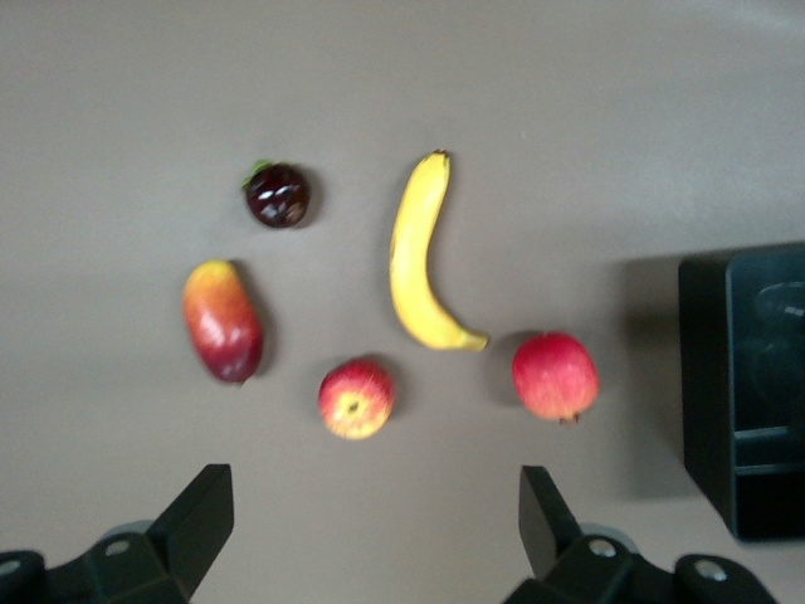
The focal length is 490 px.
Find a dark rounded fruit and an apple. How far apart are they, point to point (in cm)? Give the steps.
Dark rounded fruit: pixel (278, 189), depth ≈ 43.4 cm
Apple: pixel (356, 393), depth ≈ 44.5 cm
Difference across the image ≈ 19.6 cm
Depth difference = 44.5 - 43.4 = 1.1 cm
Total distance = √(difference across the image² + depth difference²) = √(19.6² + 1.1²) = 19.6 cm
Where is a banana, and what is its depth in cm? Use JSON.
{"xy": [429, 324], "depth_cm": 45.9}
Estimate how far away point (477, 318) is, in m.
0.488
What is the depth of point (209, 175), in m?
0.485
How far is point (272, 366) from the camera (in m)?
0.512
